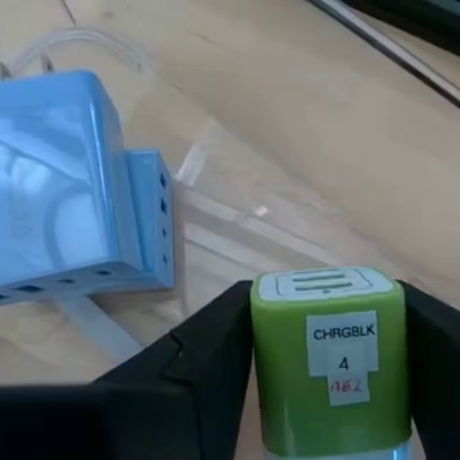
With x growing to the right, is centre_x minus the green charger block near (329,313)'s x greater than zero?
no
Within the frame, could more equal-width items be lined up side by side to the right of the plug adapter near (47,202) than to its left?
yes
If the photo is revealed on screen with a downward wipe, which of the green charger block near (329,313) or the plug adapter near (47,202) shows up first?
the plug adapter
If a scanner swept across the photo starting from its right edge, which would it reach first, the green charger block near (329,313) or the plug adapter near (47,202)?
the green charger block
Tearing strips off a print of this image starting at its bottom, which of the green charger block near (329,313) or the plug adapter near (47,202) is torn away first?
the green charger block
